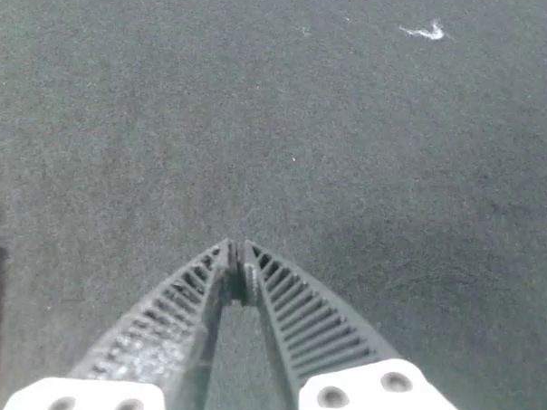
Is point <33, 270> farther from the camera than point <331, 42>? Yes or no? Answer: No
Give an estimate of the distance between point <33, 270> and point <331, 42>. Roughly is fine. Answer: Roughly 194 millimetres in a straight line.
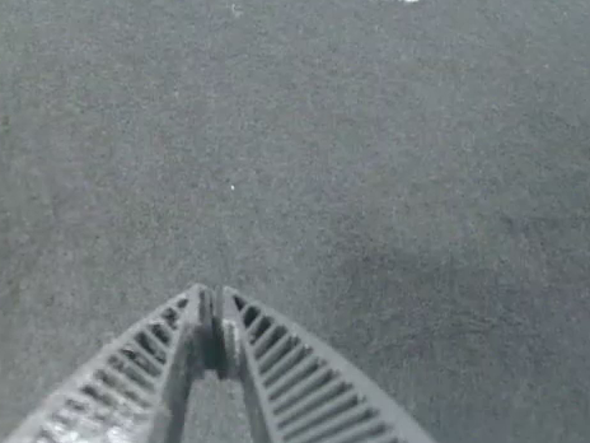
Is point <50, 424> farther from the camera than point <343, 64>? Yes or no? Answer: No
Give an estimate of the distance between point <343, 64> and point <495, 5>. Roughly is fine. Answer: Roughly 65 millimetres in a straight line.
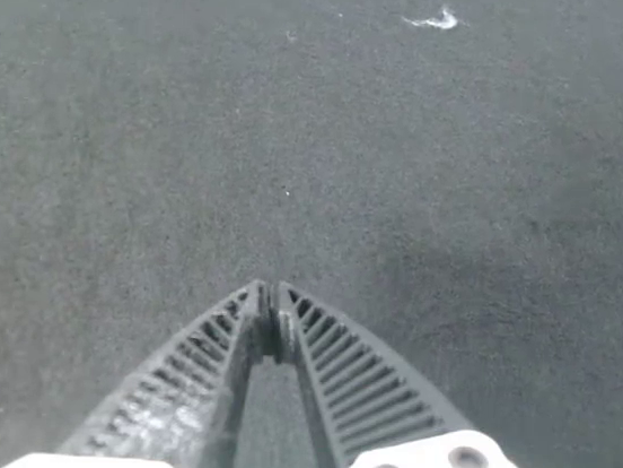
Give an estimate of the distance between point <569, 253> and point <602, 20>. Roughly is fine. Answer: Roughly 114 millimetres in a straight line.
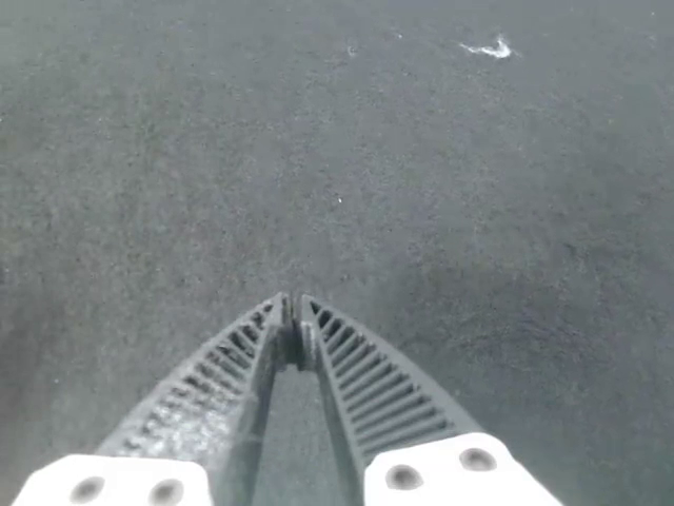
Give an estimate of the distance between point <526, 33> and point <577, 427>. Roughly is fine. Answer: Roughly 181 millimetres in a straight line.
